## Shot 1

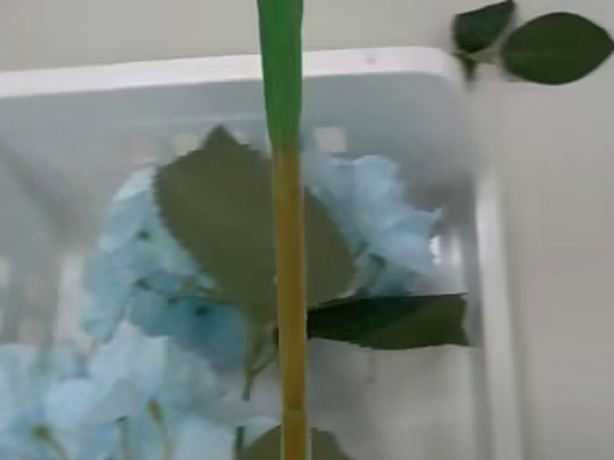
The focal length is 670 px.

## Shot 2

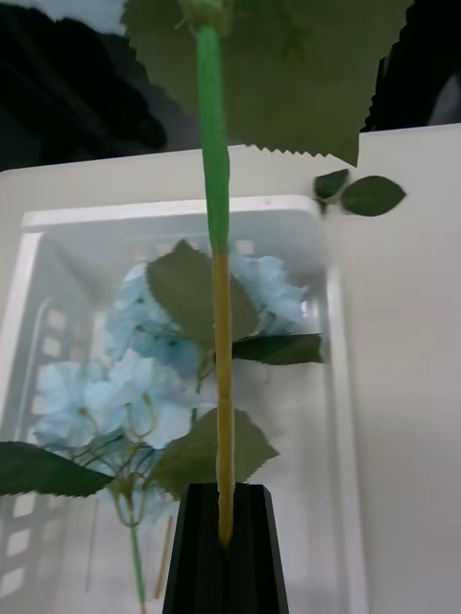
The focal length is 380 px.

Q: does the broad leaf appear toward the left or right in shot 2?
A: right
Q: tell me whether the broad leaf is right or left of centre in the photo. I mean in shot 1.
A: right
